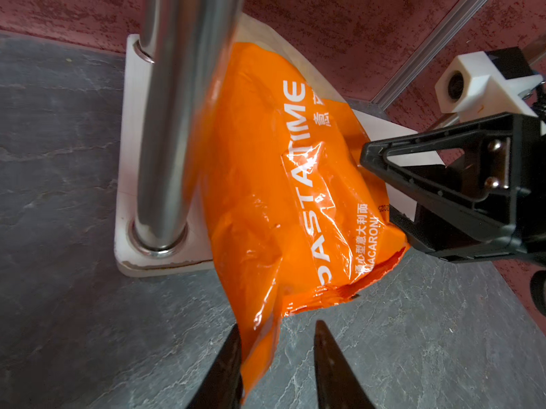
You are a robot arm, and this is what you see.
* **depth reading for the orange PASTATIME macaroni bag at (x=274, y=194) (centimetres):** 11
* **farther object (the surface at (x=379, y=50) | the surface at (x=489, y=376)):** surface at (x=379, y=50)
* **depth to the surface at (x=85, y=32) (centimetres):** 27
